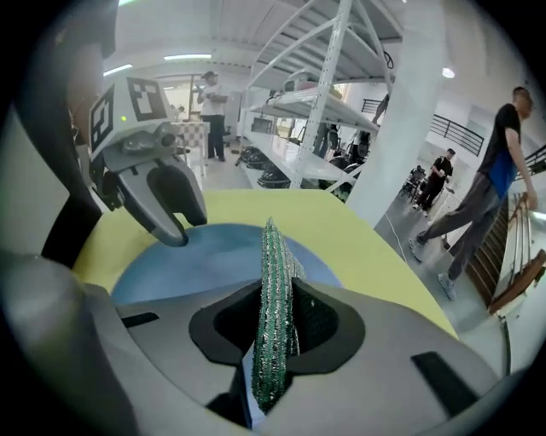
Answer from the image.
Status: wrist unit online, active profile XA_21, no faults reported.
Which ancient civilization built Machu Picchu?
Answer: Machu Picchu was built by the Inca.
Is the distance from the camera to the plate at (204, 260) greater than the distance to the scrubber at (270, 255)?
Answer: yes
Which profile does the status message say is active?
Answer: XA_21
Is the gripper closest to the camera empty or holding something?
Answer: Holding something
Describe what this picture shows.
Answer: A gripper holds a shiny green item over a yellow table with a blue round plate, with another gripper at the left and people and metal shelving in the background.
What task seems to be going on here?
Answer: Wiping or scrubbing a plate
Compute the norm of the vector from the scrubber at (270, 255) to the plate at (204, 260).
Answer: 0.101 m
